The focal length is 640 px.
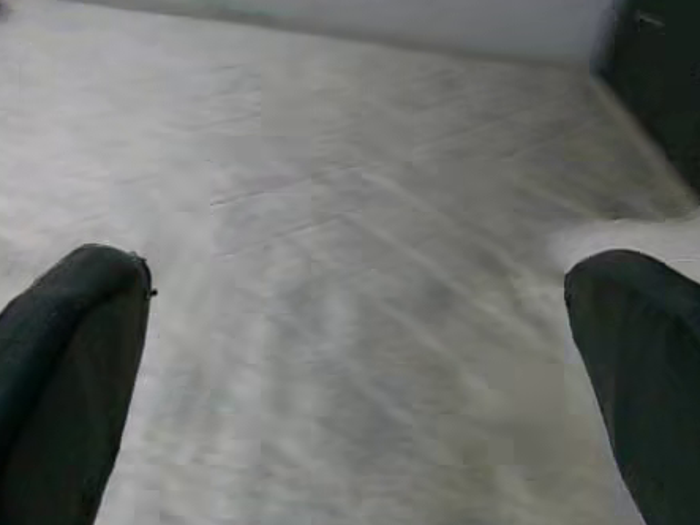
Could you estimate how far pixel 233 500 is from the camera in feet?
1.536

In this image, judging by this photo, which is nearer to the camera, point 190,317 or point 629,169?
point 190,317

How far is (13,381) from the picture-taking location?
6.1 centimetres

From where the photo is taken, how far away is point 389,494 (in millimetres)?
496

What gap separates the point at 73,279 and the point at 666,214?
3.128 feet

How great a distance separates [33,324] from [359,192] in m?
0.780

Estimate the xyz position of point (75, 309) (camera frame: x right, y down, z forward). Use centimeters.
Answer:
(-3.1, 0.5, 7.2)

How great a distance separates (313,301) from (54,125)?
0.489m

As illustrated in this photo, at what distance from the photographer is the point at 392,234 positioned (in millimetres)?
775

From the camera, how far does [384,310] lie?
0.661 m

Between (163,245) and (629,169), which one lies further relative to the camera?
(629,169)

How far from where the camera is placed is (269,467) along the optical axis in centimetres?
49.4

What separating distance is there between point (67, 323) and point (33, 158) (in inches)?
32.66

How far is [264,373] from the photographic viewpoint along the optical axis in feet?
1.867

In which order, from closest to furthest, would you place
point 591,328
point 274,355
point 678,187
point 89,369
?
point 89,369 → point 591,328 → point 274,355 → point 678,187

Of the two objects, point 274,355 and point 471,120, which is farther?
point 471,120

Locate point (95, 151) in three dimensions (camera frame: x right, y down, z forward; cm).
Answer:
(-33.8, -14.7, 83.0)

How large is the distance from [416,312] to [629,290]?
1.906 feet

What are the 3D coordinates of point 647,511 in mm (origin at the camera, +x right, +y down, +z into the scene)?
(38, 32, 87)

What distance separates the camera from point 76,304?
2.86 inches

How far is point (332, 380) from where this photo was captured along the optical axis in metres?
0.575

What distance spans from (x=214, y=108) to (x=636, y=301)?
3.127 ft

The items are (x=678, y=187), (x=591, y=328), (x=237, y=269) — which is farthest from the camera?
(x=678, y=187)
